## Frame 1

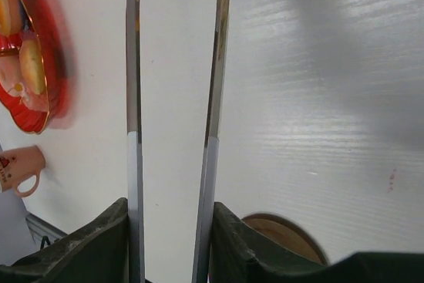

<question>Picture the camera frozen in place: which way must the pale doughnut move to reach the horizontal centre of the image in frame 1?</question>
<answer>Right</answer>
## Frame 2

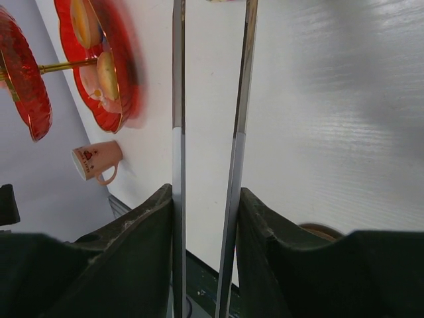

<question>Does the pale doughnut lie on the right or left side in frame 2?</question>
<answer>Left</answer>
